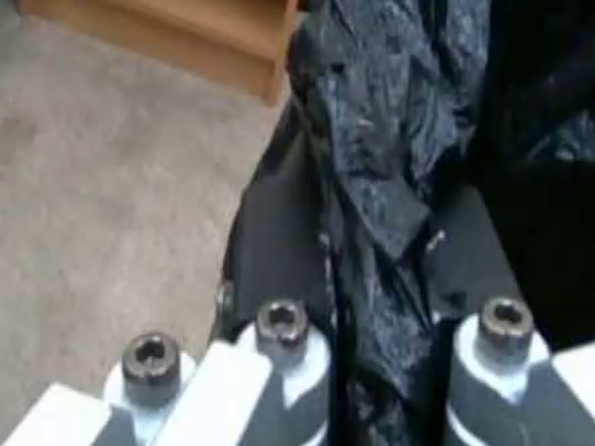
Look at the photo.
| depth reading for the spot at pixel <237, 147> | 89.3 centimetres. |
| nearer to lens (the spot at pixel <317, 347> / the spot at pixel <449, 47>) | The spot at pixel <317, 347>. |
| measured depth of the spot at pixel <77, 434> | 8.0 centimetres. |
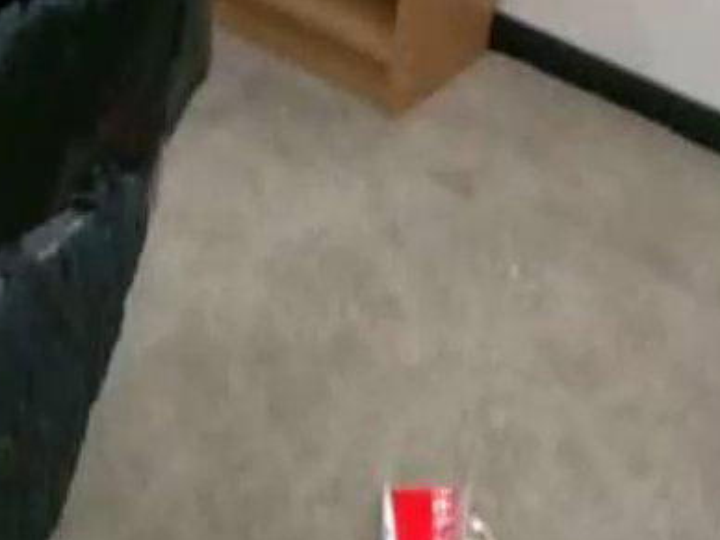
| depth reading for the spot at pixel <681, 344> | 94.6 centimetres. |
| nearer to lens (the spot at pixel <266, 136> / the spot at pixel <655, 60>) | The spot at pixel <266, 136>. |
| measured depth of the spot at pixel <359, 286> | 94.0 centimetres. |
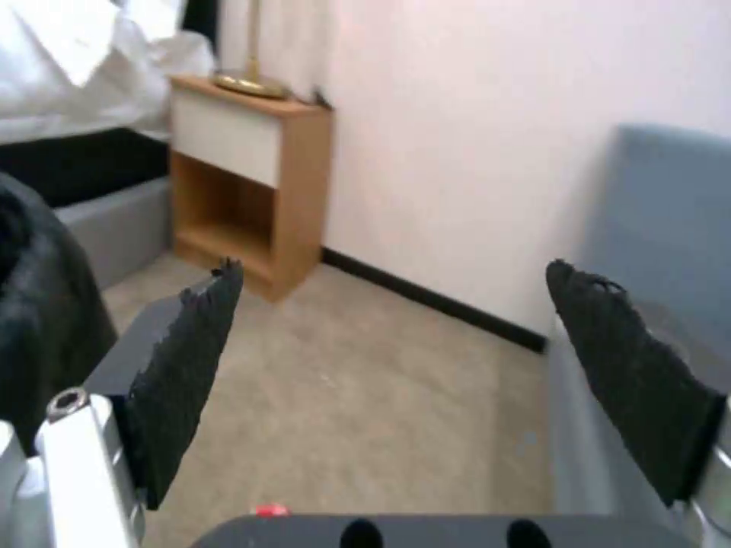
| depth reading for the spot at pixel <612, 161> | 96.4 centimetres. |
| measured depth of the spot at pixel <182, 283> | 113.7 centimetres. |
